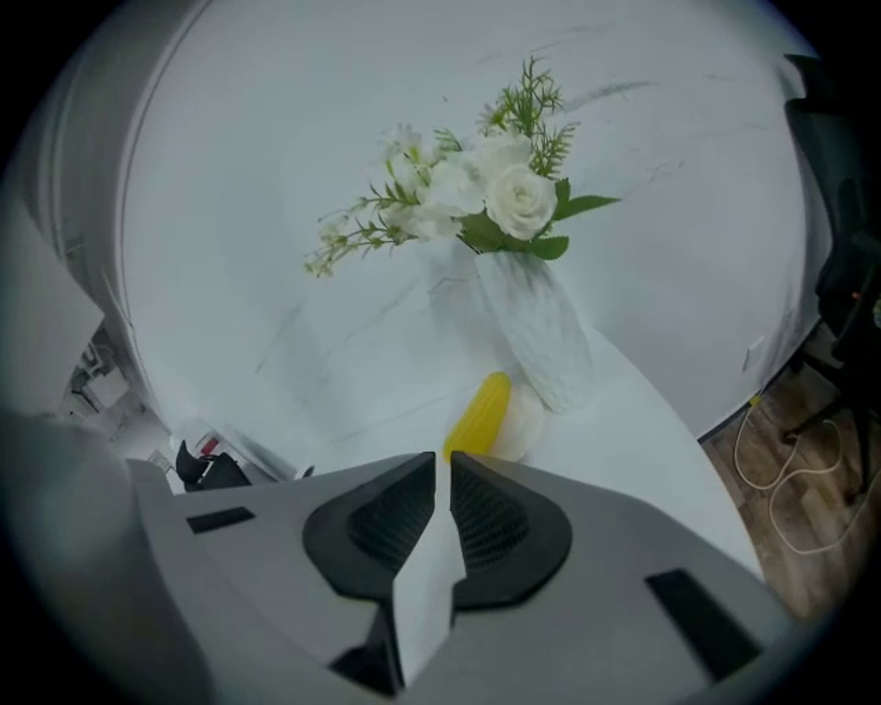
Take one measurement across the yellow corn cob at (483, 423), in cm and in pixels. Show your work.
Actual span ≈ 5.7 cm
Endpoints: (464, 410), (498, 433)
Span in pixels = √((498 - 464)² + (433 - 410)²) = 41 px
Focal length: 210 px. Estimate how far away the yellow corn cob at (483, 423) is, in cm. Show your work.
Depth = focal length · actual span / span in pixels = 210 · 5.7 / 41 = 29.2 cm
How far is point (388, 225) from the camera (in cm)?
15.0
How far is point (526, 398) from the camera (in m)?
0.292
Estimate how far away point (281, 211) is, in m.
0.260
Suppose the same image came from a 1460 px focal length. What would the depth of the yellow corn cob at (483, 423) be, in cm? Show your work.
Depth = focal length · actual span / span in pixels = 1460 · 5.7 / 41 = 203.0 cm
